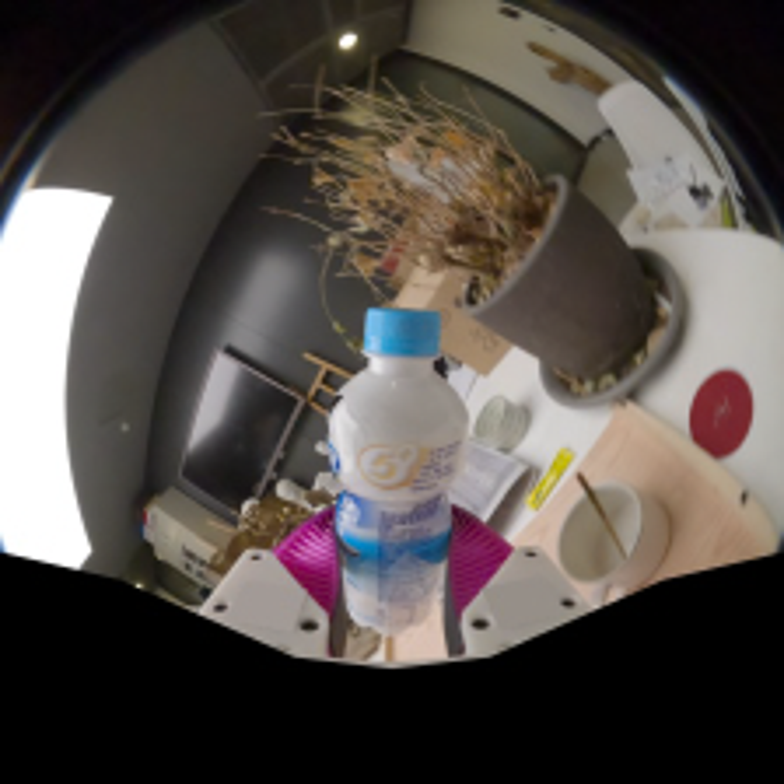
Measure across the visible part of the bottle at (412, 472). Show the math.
True size: about 4.6 cm
Endpoints: (334, 472), (456, 472)
Apparent size = 456 - 334 = 122 px
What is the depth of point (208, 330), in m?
2.32
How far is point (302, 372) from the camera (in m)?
2.44
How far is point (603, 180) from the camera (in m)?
1.78
